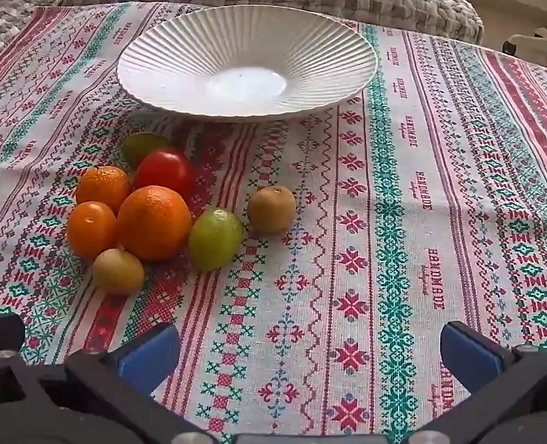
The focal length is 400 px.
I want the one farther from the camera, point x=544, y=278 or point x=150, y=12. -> point x=150, y=12
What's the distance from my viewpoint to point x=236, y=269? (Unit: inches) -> 8.5
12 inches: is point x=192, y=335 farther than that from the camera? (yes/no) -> No.
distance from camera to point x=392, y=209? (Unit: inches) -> 9.4
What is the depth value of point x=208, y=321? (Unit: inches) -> 7.7
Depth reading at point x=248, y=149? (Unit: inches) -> 10.7
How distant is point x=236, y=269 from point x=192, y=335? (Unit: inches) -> 1.8
